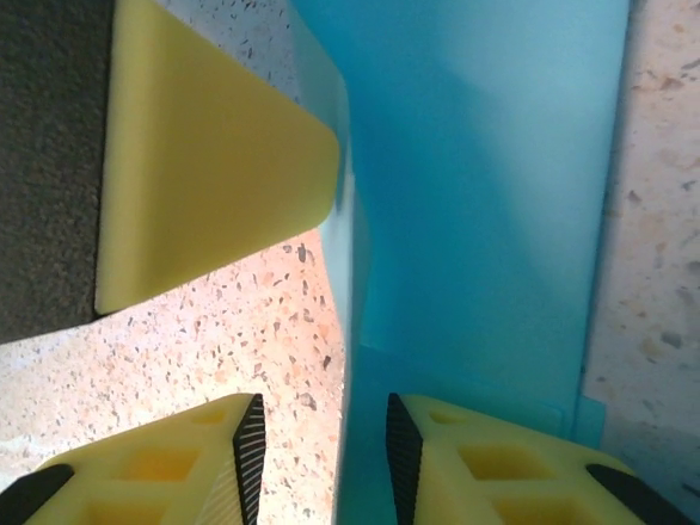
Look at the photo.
Input: Up or down relative to the camera picture to get the arm pointing at the paper at (485,155)?
1: down 2: up
Output: 2
Input: The paper at (485,155): still ahead of the fingertips after they advance 5 cm in the direction they face?
1: Yes 2: No
Output: 2
Input: Do we move right or left to line up with the paper at (485,155)?
1: right 2: left
Output: 1
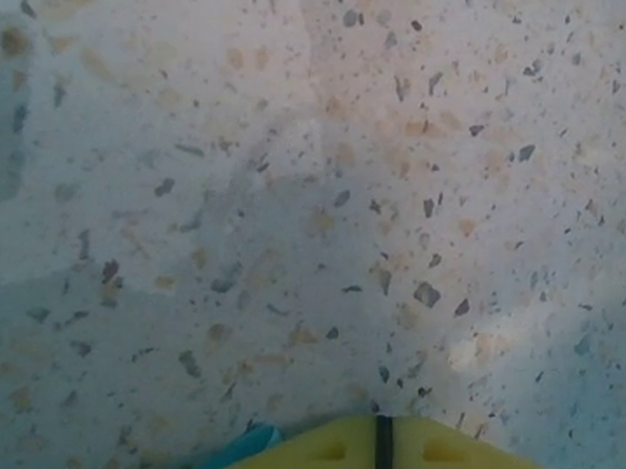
Input: Do we move right or left to line up with the paper at (234,452)?
1: left 2: right
Output: 1
